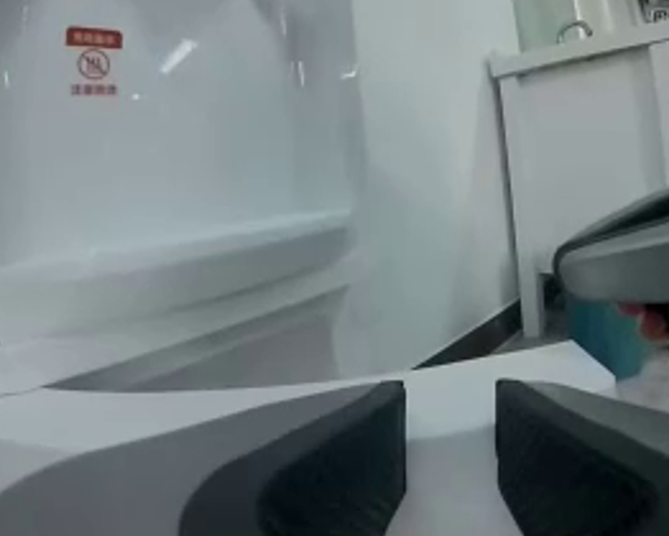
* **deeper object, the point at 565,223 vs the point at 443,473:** The point at 565,223.
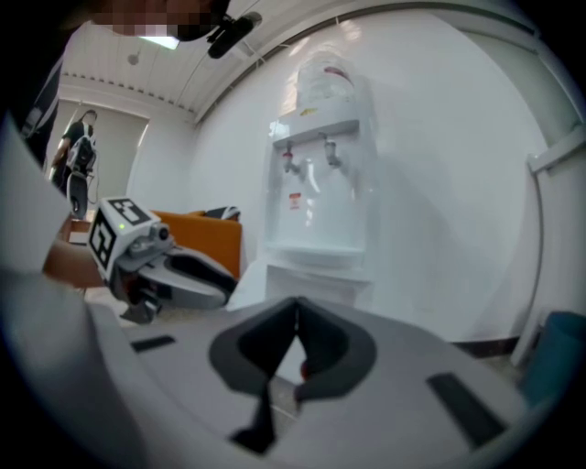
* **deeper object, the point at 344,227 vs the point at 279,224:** The point at 279,224.
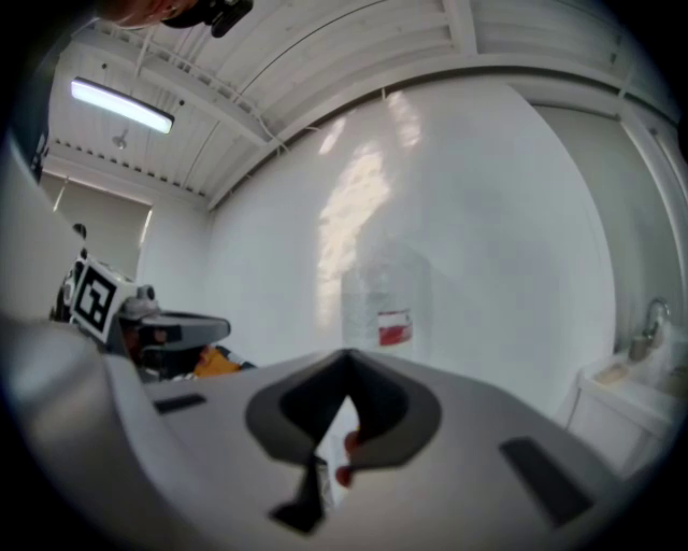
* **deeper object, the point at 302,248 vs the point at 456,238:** The point at 302,248.
